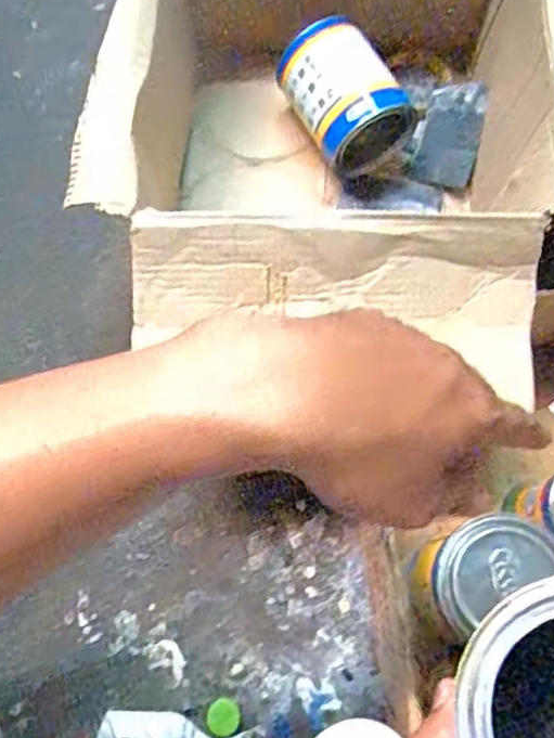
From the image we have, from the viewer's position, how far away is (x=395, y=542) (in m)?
0.652

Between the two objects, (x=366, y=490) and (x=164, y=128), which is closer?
(x=366, y=490)

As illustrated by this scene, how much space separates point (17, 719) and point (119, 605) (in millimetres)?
127

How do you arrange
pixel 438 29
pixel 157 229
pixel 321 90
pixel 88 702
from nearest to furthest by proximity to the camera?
pixel 157 229 → pixel 88 702 → pixel 321 90 → pixel 438 29

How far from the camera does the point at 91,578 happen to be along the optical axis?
65.2 centimetres

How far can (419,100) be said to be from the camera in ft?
2.660

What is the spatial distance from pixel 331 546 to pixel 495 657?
40.1cm

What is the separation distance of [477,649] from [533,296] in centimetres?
36.6

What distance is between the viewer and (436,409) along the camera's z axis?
0.867 feet

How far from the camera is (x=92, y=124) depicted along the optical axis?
1.914 ft

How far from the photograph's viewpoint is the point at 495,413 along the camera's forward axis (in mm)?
291

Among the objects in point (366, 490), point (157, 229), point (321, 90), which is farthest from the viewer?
point (321, 90)

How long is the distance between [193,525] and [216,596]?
0.231 feet

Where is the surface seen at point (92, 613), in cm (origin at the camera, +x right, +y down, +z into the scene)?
(-17.4, 23.1, 64.3)

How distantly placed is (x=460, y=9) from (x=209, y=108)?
0.301 metres

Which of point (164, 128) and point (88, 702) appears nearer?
point (88, 702)

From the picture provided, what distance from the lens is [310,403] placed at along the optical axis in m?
0.227

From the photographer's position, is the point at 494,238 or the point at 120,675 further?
the point at 120,675

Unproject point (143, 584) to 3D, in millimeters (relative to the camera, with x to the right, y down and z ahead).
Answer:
(-128, 206, 653)

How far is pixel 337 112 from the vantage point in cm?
69.8

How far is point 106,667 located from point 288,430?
0.503 metres

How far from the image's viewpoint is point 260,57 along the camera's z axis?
0.794m

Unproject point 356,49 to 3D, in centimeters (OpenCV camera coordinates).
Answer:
(8.0, -32.2, 68.2)
